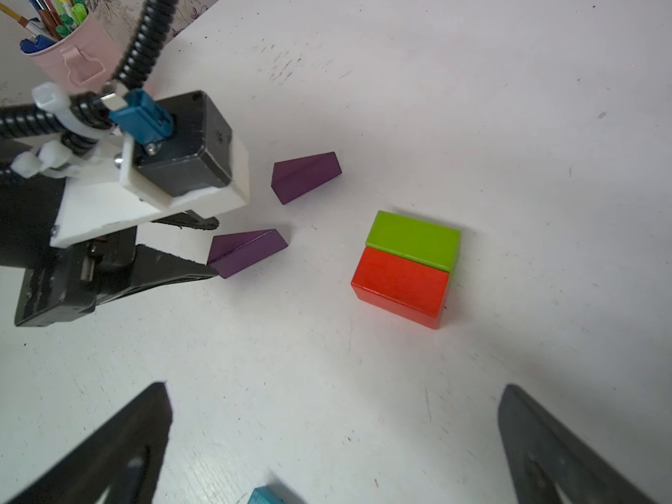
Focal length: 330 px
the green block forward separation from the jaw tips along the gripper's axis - 141 mm
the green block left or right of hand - right
